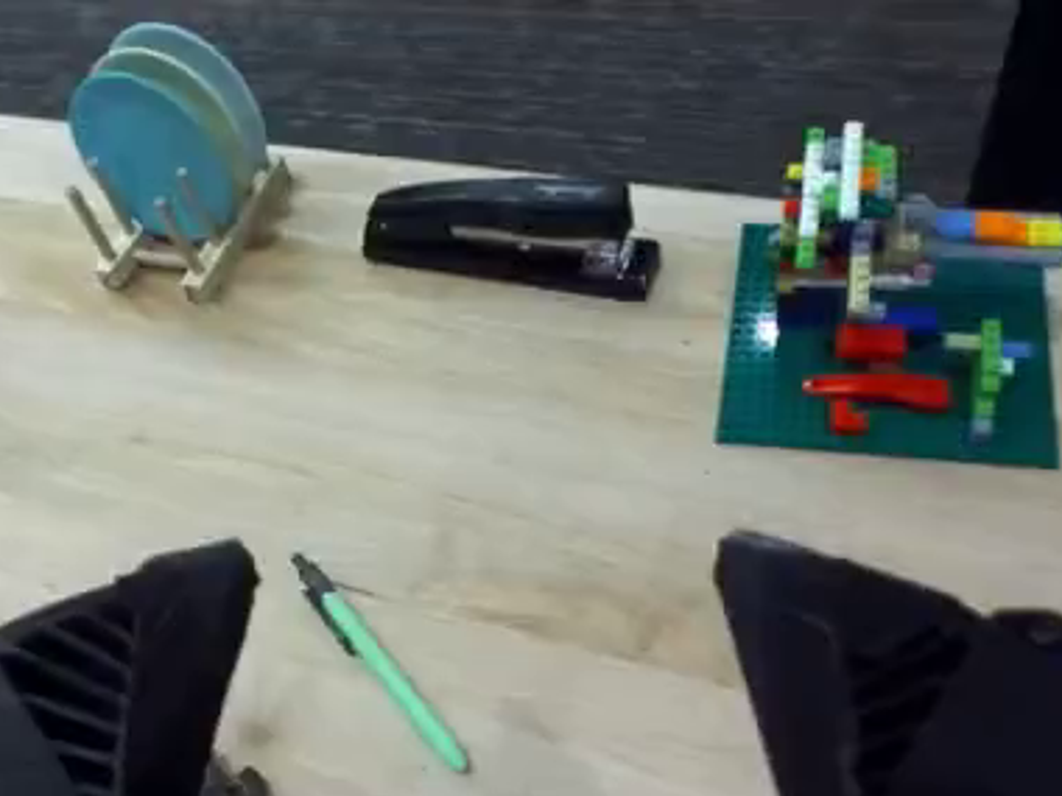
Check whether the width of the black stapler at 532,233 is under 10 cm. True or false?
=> True
